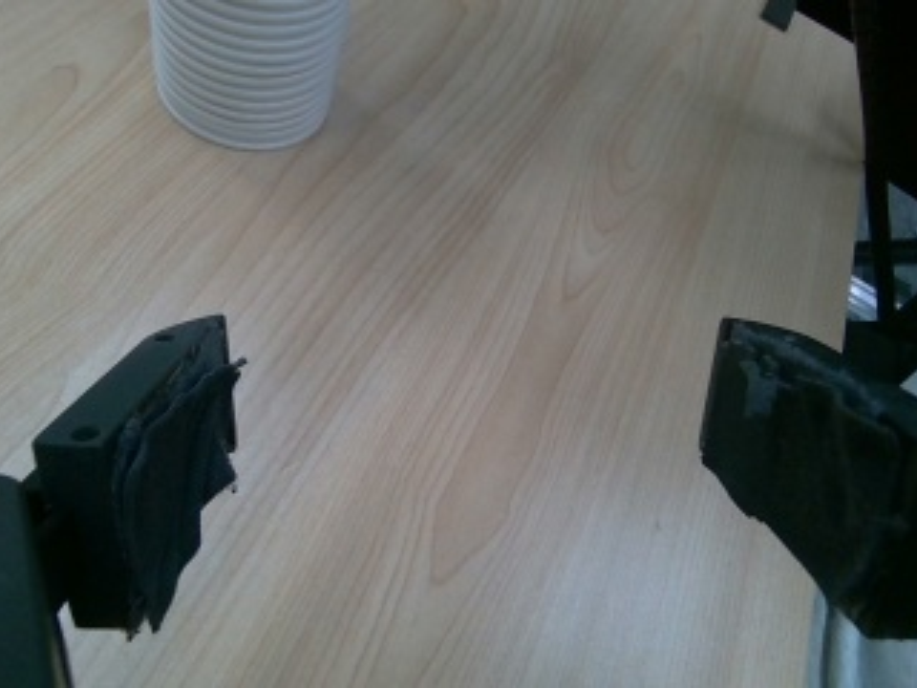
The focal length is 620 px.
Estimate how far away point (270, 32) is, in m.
0.210
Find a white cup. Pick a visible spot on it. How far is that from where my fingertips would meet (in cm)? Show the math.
Where the fingertips would meet: at (462, 355), depth ~ 11.2 cm
White cup: at (245, 50), depth ~ 21.4 cm
Ahead = object depth - fingertip depth = 21.4 - 11.2 = 10.2 cm
Right of the fingertips ~ -6.6 cm
Down from the fingertips ~ -10.4 cm
Straight-line distance = sqrt(ahead**2 + right**2 + down**2) = sqrt(10.2**2 + (-6.6)**2 + (-10.4)**2) = 16.0 cm
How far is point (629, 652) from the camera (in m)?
0.197
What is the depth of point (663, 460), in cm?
23.4
